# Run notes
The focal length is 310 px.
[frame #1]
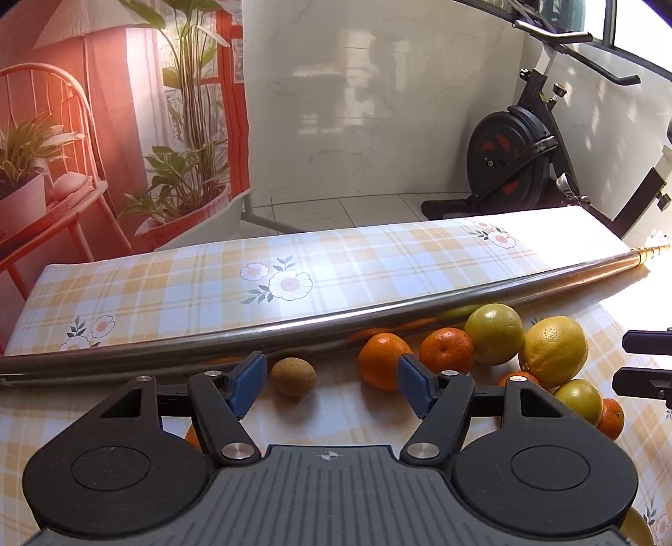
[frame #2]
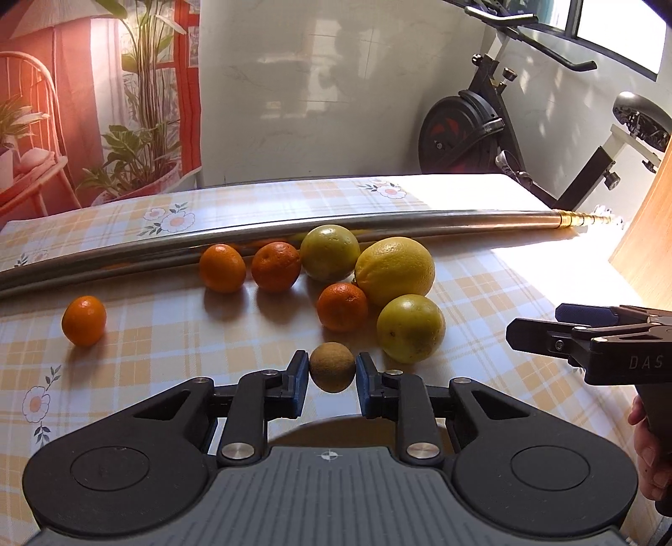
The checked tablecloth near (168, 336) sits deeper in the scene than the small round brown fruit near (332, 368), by 7.3 cm.
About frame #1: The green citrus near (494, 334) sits 19.9 cm from the camera.
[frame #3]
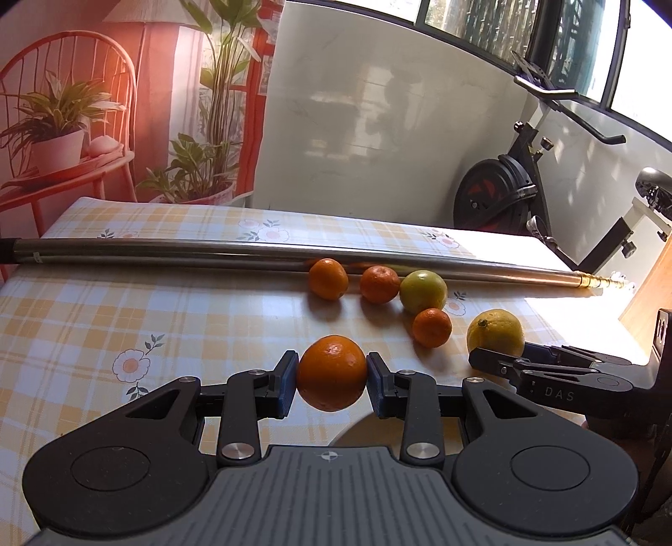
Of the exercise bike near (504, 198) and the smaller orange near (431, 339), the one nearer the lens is the smaller orange.
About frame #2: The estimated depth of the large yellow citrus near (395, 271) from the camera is 22.0 cm.
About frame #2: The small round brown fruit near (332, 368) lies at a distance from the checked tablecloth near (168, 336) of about 14.0 cm.
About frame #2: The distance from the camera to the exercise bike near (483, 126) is 93.5 cm.
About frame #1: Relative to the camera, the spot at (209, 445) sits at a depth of 6.2 cm.
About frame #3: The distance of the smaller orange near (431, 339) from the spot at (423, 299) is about 4.1 cm.
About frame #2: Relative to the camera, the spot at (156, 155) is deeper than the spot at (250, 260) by 54.1 cm.
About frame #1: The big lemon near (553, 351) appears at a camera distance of 17.7 cm.
